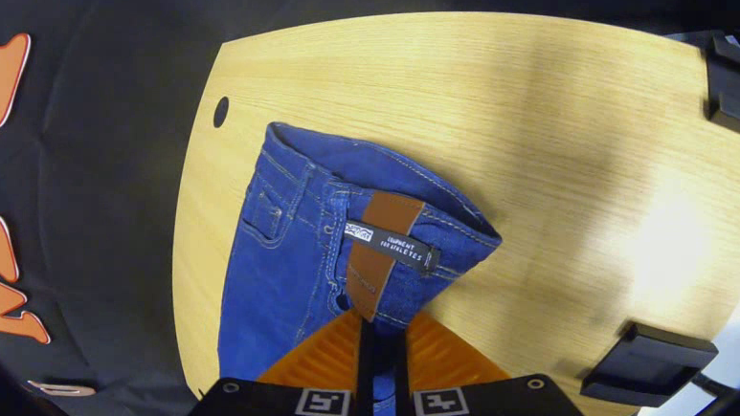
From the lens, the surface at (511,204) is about 0.17 m away.
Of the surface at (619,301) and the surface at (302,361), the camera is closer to the surface at (302,361).
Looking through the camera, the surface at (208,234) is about 0.41 m away.
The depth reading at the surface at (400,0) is 0.50 m.
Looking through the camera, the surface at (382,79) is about 0.22 m away.
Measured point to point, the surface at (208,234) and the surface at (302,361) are 0.38 m apart.
